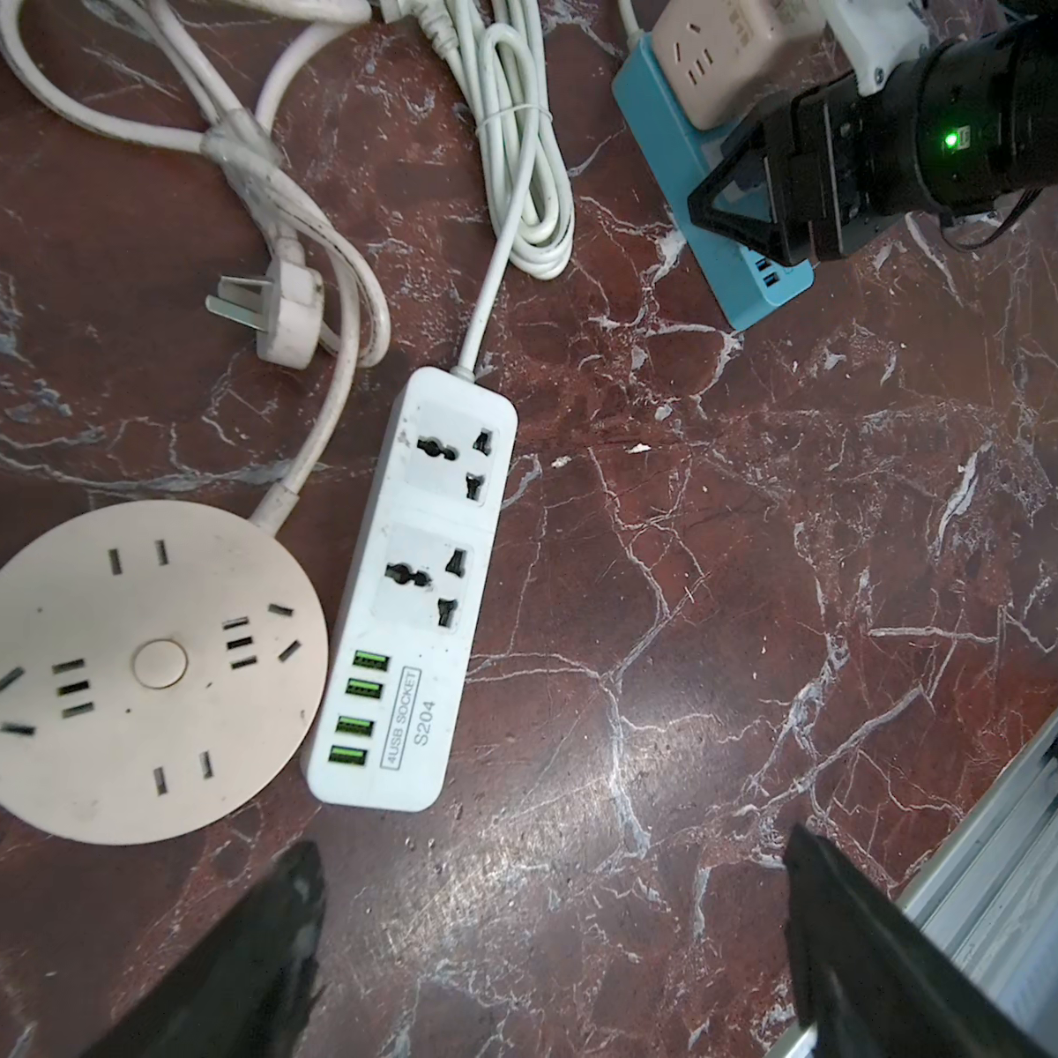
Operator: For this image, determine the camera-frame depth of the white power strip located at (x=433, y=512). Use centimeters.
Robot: about 23.6 centimeters
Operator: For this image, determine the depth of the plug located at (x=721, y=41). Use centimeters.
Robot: about 29.4 centimeters
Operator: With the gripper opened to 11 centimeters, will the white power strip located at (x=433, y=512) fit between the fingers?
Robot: yep
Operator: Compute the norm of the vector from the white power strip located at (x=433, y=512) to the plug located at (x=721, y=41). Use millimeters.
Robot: about 263 millimeters
